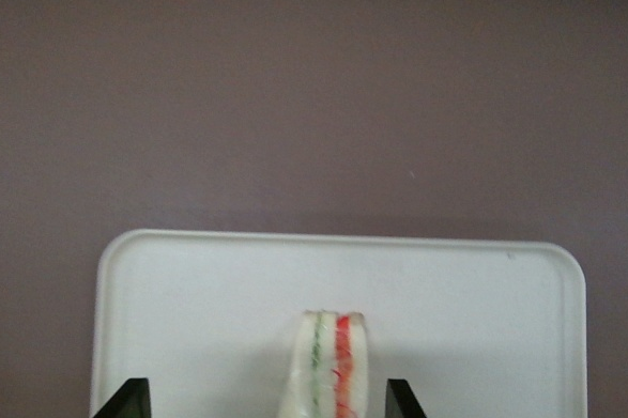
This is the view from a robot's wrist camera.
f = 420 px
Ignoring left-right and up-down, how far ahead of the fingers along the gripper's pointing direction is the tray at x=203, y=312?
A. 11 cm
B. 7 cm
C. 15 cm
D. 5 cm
C
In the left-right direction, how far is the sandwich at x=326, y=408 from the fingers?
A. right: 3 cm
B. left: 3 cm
A
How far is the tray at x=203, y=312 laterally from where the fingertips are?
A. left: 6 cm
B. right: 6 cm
A
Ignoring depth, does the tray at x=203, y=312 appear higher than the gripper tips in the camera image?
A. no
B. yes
B
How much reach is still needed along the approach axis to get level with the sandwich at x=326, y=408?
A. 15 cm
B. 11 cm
B
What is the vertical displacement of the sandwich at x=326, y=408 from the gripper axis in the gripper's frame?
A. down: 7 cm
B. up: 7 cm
A
